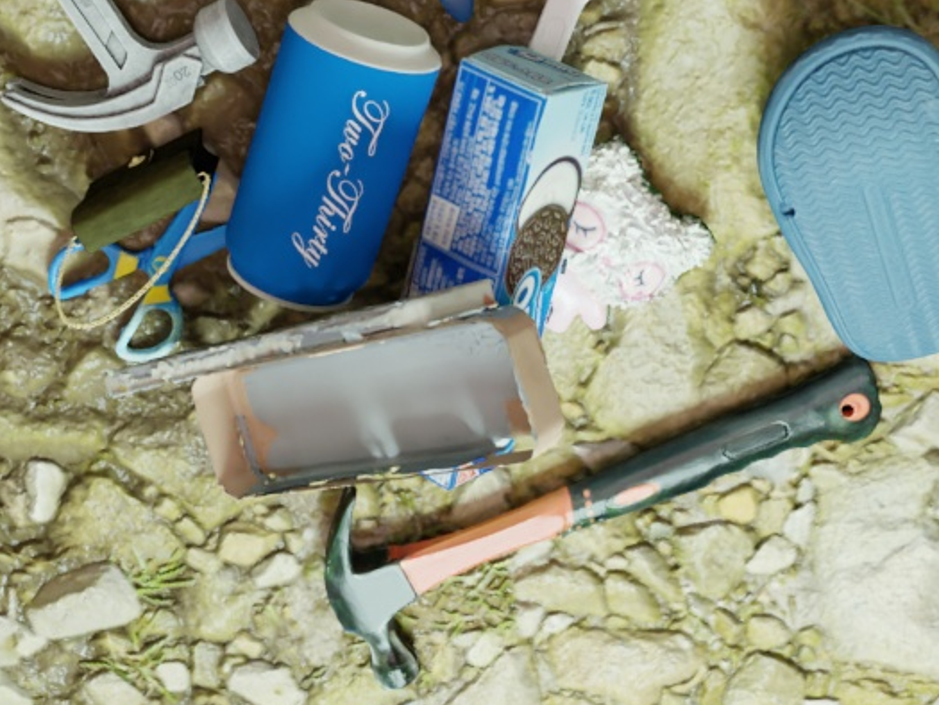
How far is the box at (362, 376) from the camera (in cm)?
82.4
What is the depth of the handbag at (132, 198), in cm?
79.6
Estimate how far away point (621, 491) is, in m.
0.91
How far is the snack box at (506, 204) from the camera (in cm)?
84.2
